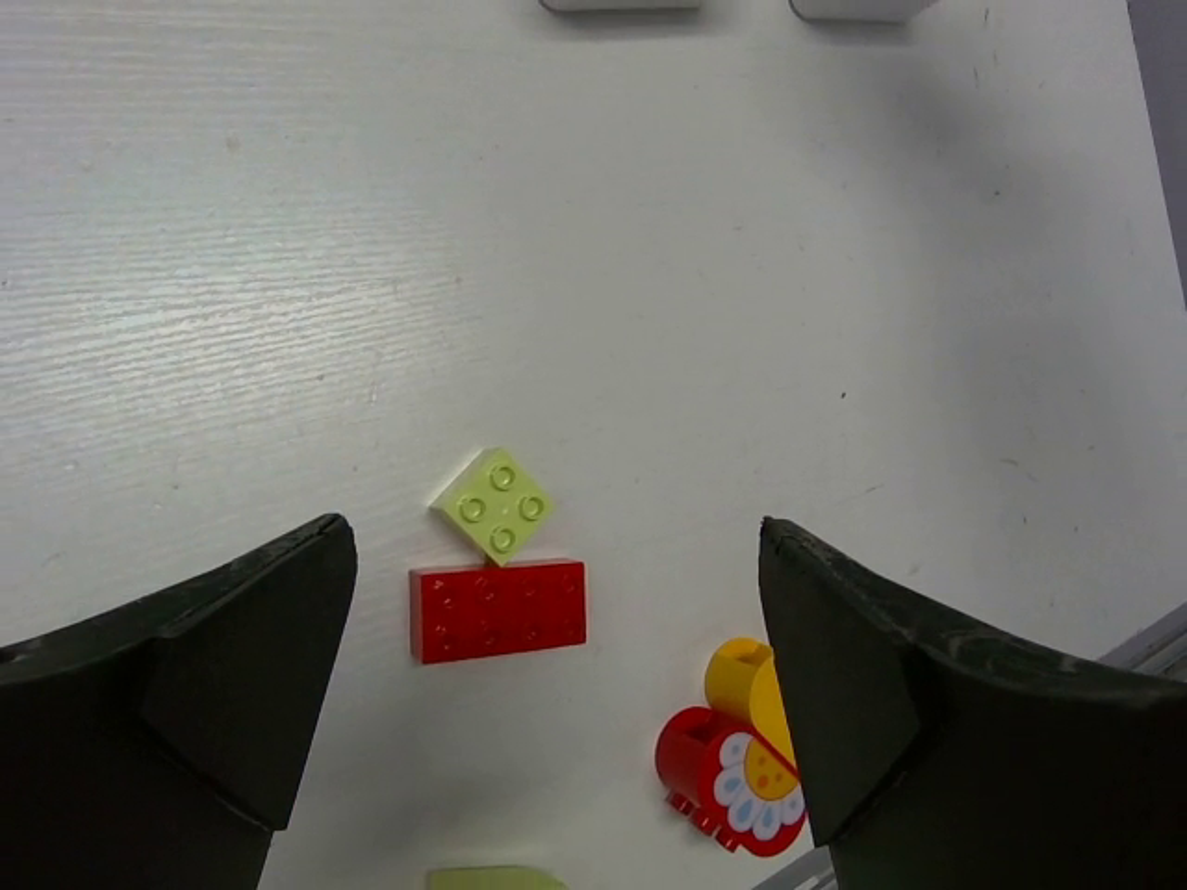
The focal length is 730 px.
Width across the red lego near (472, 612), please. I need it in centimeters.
3.1
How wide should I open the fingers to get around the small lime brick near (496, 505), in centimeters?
3.4
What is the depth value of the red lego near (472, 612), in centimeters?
26.0
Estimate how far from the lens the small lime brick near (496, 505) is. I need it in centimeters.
26.6
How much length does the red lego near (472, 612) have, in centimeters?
6.5
